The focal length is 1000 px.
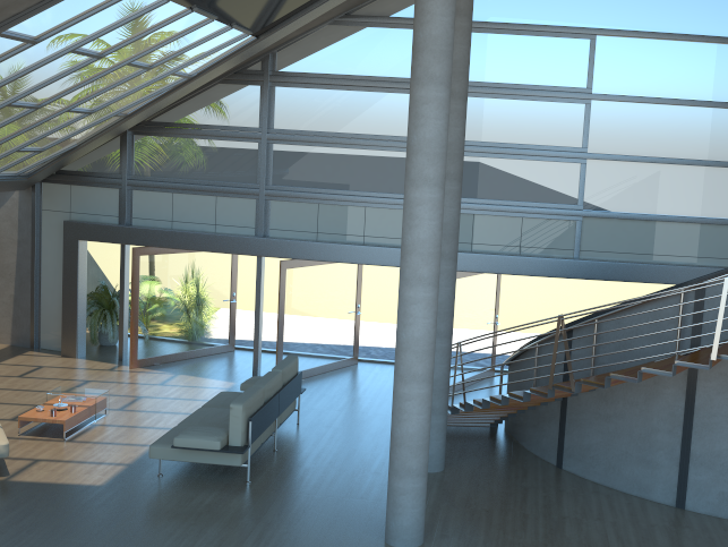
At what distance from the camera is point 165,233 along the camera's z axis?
16344mm

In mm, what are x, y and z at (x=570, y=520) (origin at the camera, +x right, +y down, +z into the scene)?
(2183, 2618, 10500)

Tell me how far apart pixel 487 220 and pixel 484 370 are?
2.87 metres

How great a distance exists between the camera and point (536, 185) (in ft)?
50.2

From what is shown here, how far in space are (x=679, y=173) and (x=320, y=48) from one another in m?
5.87

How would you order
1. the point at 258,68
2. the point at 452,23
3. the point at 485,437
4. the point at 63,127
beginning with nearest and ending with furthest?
the point at 452,23 → the point at 485,437 → the point at 63,127 → the point at 258,68

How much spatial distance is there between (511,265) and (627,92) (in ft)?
10.4

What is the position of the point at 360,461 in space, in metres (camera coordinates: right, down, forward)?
(-0.04, 2.28, 12.23)

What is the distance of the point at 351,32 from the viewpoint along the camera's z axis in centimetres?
1548

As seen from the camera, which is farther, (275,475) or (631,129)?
(631,129)

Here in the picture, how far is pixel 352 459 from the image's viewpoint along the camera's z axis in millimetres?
12315

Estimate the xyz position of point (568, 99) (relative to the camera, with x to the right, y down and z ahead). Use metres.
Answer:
(3.11, -2.65, 15.07)

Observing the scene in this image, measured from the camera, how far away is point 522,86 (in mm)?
15126

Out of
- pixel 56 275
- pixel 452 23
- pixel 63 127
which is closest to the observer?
pixel 452 23

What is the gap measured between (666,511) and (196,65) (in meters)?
8.72

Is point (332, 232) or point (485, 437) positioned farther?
point (332, 232)

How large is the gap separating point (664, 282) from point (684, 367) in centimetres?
540

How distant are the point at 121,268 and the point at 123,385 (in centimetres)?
232

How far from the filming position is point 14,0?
9.25 meters

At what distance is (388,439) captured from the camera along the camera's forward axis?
13.2m

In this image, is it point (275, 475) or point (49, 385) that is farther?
point (49, 385)

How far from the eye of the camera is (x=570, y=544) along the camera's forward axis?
32.3 ft

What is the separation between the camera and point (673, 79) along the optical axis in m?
15.0
